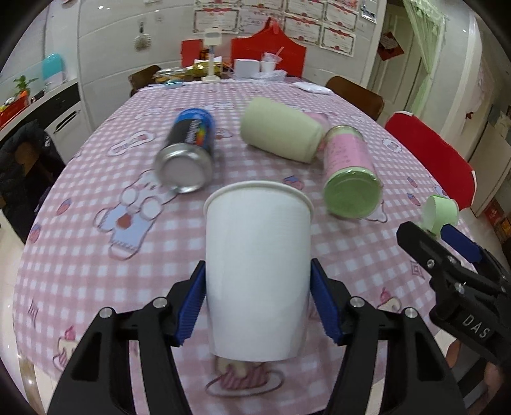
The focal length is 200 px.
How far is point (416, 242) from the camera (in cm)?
9.3
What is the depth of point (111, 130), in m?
0.326
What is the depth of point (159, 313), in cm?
6.5
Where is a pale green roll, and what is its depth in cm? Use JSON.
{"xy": [281, 132], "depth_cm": 24.3}
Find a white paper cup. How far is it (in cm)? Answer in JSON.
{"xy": [258, 271], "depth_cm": 9.0}
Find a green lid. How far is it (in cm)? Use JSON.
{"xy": [350, 173], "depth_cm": 17.6}
